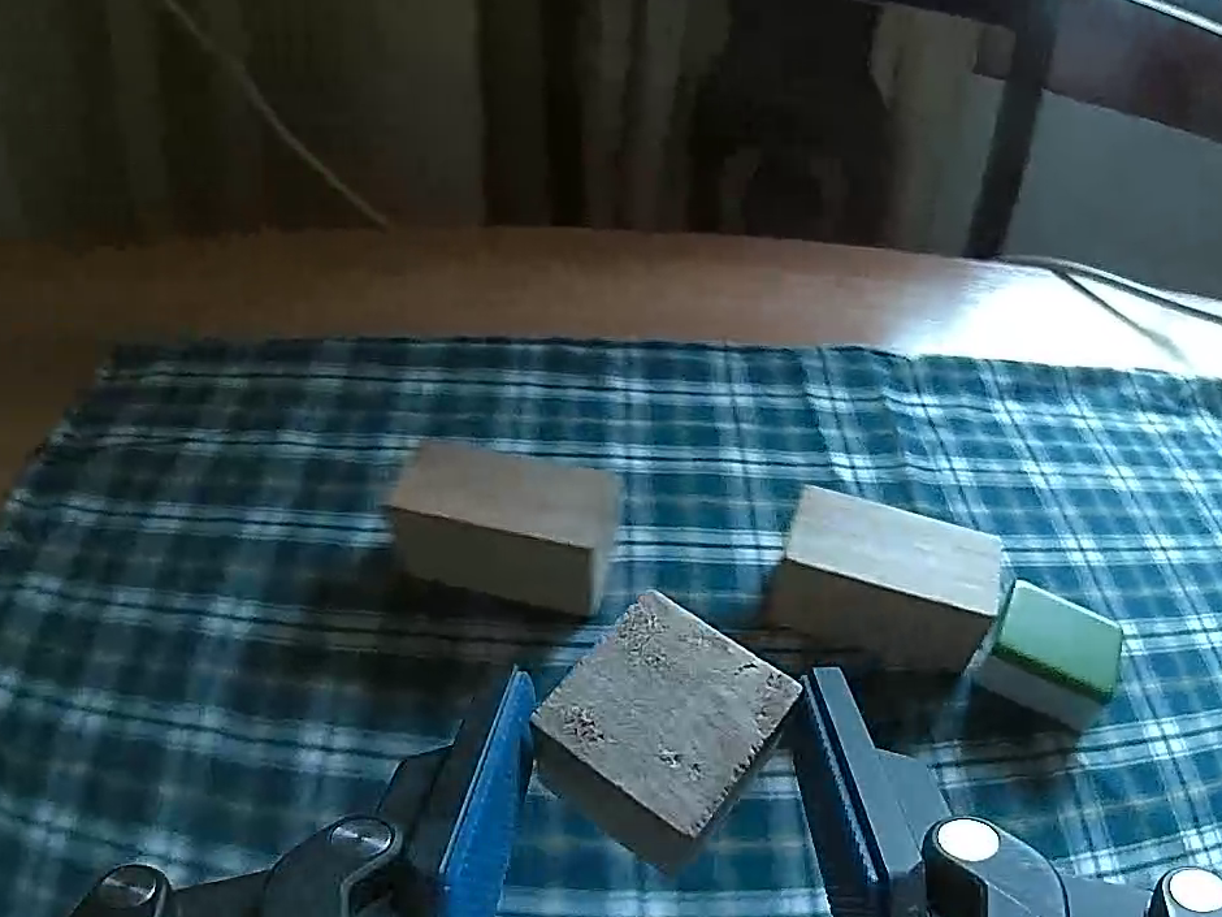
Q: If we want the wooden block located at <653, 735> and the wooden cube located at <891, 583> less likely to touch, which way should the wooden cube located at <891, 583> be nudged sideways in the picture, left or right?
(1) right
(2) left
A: (1)
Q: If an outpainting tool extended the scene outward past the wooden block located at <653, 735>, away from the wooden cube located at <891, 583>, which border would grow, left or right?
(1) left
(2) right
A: (1)
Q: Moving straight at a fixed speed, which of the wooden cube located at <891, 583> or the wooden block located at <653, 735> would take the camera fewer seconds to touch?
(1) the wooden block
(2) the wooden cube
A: (1)
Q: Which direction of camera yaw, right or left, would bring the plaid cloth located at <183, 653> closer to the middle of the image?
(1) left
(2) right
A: (1)
